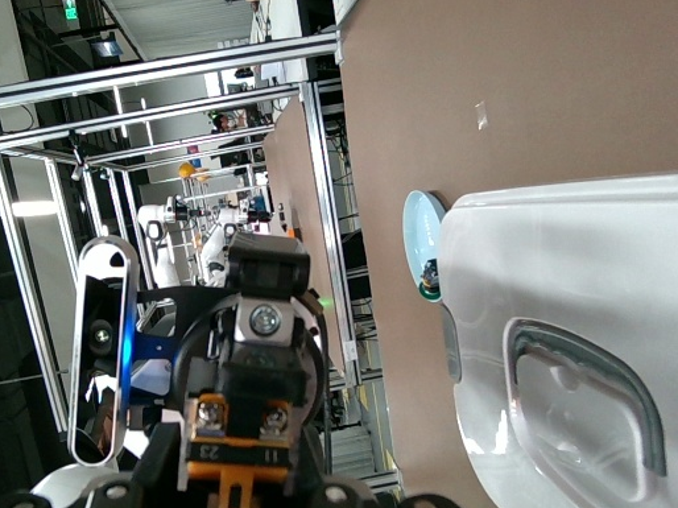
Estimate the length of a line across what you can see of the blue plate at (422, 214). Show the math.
Real span: about 17.0 cm
Edge pixels: (420, 294), (425, 192)
Span in pixels = sqrt((425 - 420)^2 + (294 - 192)^2) = 102 px
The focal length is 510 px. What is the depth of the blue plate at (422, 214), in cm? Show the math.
Depth = focal length * real span / span in pixels = 510 * 17.0 / 102 = 85.0 cm
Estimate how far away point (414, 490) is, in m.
1.255
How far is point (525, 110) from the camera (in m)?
0.524
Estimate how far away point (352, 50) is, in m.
1.137
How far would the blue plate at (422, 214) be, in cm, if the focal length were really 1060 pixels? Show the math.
Depth = focal length * real span / span in pixels = 1060 * 17.0 / 102 = 176.7 cm
